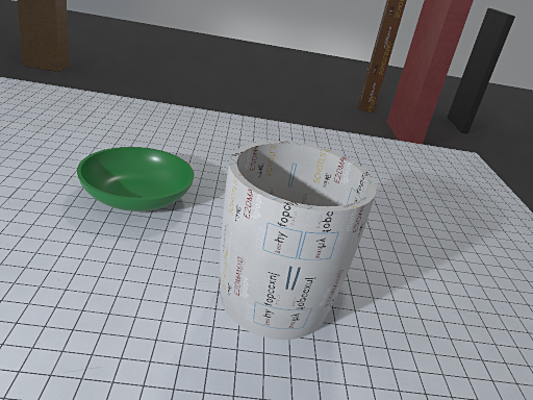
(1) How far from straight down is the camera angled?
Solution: Approx. 61°.
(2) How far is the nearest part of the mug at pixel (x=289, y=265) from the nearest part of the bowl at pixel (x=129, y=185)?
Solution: Approx. 7.5 cm.
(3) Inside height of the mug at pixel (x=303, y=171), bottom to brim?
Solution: Approx. 9.7 cm.
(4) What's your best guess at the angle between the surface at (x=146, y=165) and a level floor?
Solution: Approx. 47°.
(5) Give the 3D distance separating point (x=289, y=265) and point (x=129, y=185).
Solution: Approx. 21.6 cm.
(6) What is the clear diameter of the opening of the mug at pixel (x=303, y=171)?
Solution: Approx. 7.9 cm.
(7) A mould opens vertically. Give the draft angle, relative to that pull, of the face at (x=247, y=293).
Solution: Approx. 5°.
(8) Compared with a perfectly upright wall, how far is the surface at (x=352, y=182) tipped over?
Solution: Approx. 0°.
